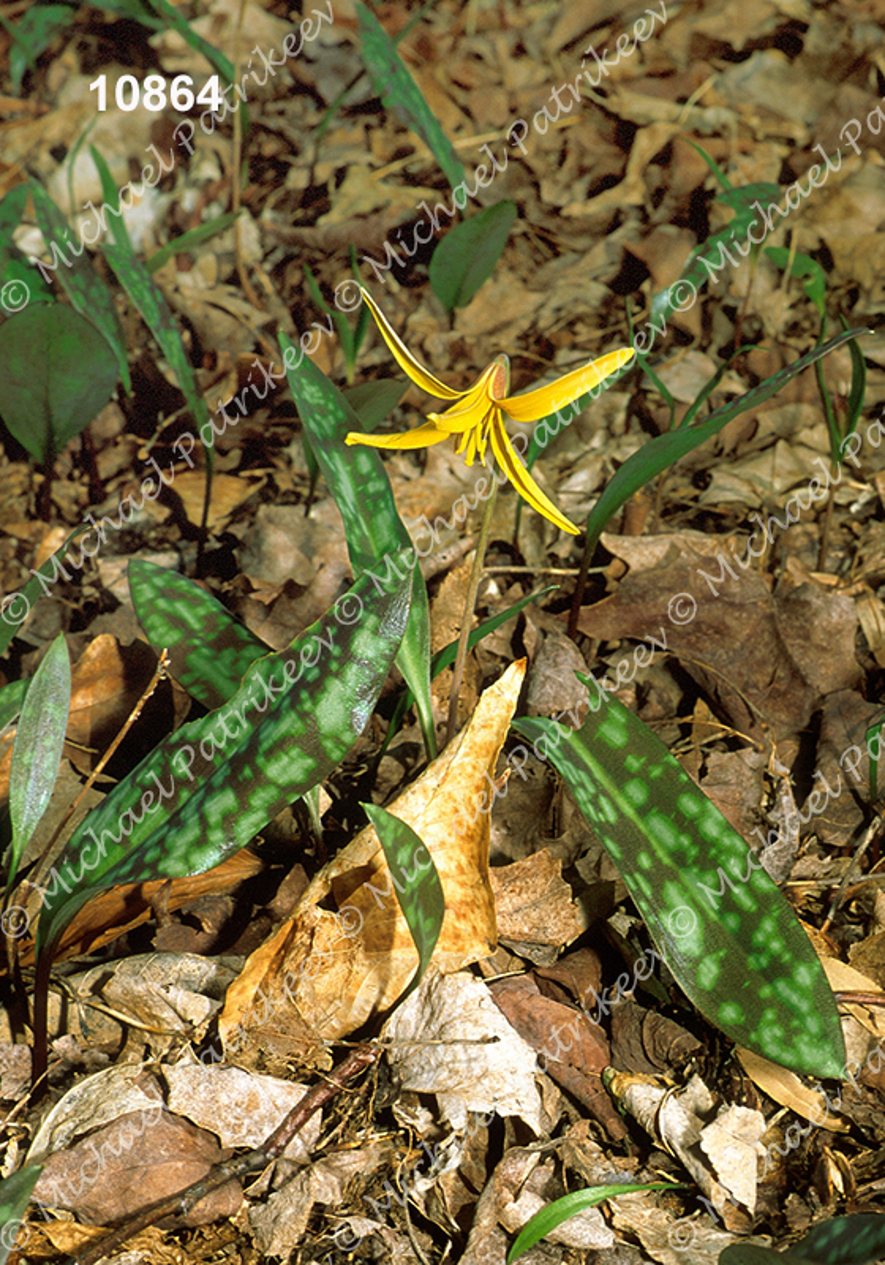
What's the range from the camera to the green leaf with spots at 365,517? Answer in meters.
0.300 m.

Length of the yellow trout lily flower at 489,411? Answer in meters.
0.052 m.

What's the straight distance from the dry brown leaf at 370,917 over to the recurved yellow petal at 564,388? Answer in meters.
0.127 m.

